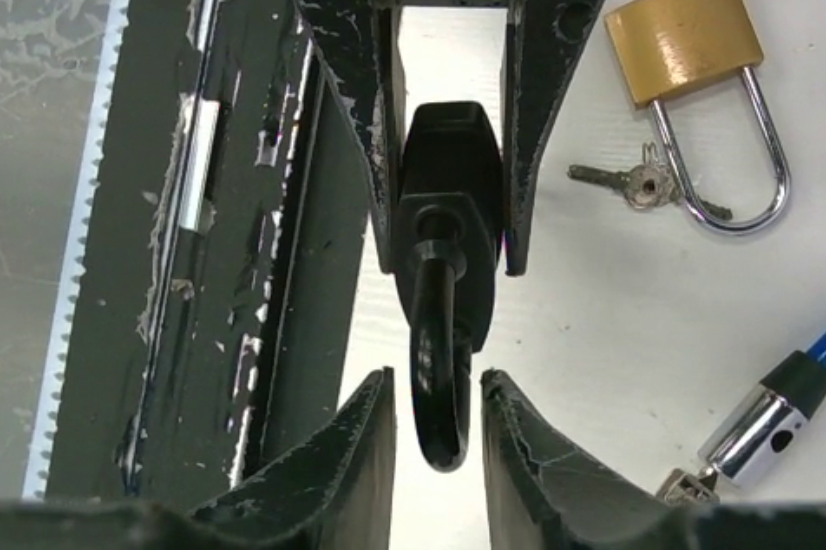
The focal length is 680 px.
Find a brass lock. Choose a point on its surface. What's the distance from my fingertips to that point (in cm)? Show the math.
Where the fingertips would meet: pixel (439, 382), depth: about 14.9 cm
Brass lock: pixel (681, 39), depth: about 29.3 cm
Forward = object depth - fingertip depth = 29.3 - 14.9 = 14.4 cm
Right of the fingertips: about 10.3 cm
Down from the fingertips: about -13.3 cm
Distance = sqrt(forward^2 + right^2 + down^2) = sqrt(14.4^2 + 10.3^2 + (-13.3)^2) = 22.1 cm
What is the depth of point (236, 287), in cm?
35.0
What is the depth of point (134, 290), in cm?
36.0
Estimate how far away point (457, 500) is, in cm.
31.9
